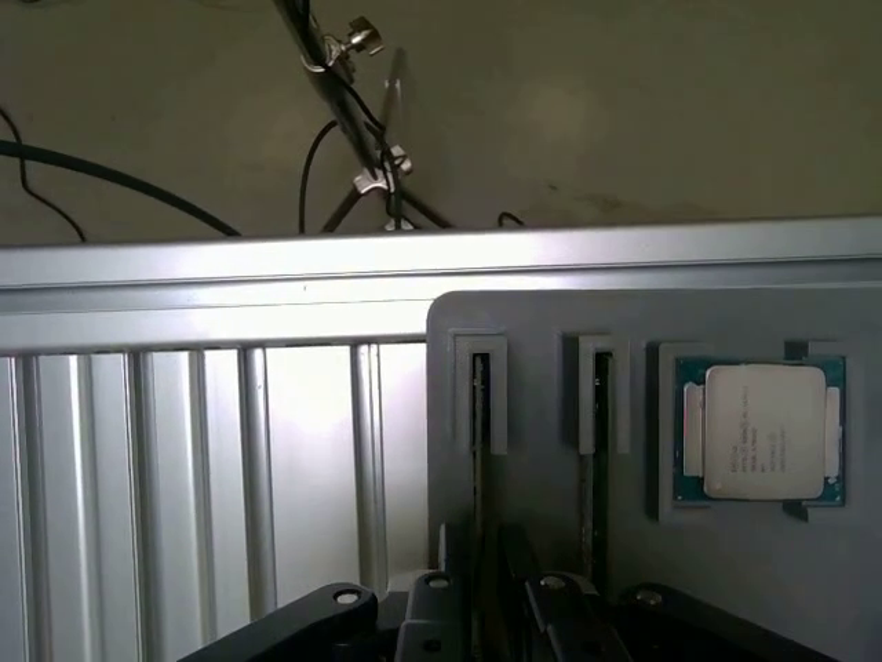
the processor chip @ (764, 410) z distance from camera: 0.167 m
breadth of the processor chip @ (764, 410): 0.038 m
